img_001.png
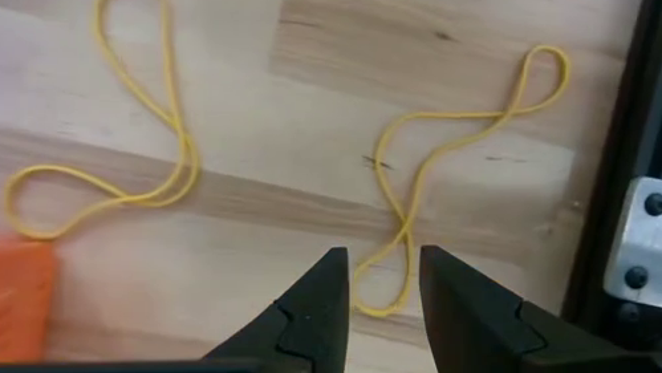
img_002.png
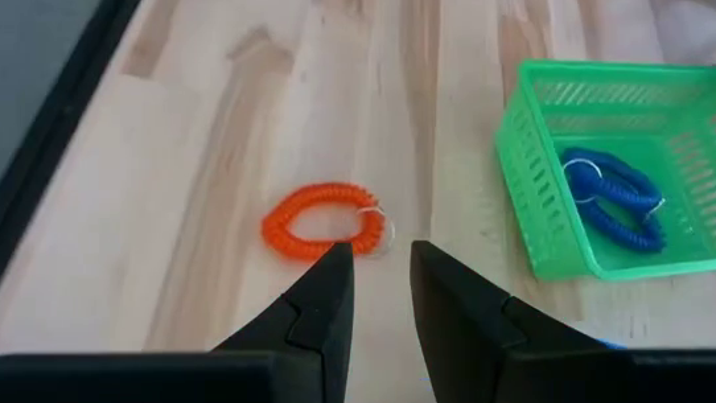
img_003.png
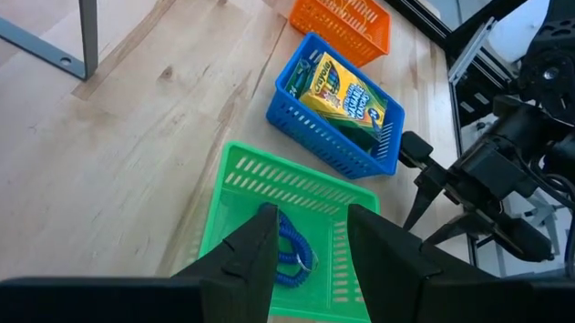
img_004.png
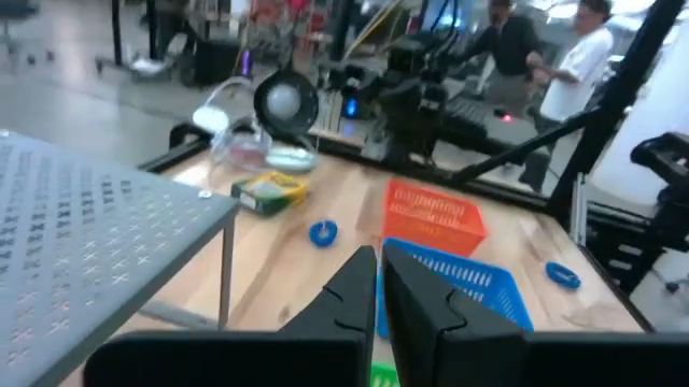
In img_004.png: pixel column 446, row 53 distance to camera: 64.2 cm.
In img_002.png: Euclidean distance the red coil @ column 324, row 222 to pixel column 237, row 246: 4.4 cm.
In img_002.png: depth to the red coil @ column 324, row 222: 21.7 cm.
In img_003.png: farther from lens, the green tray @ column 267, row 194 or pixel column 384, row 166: Pixel column 384, row 166.
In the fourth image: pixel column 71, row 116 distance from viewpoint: 284.3 cm.
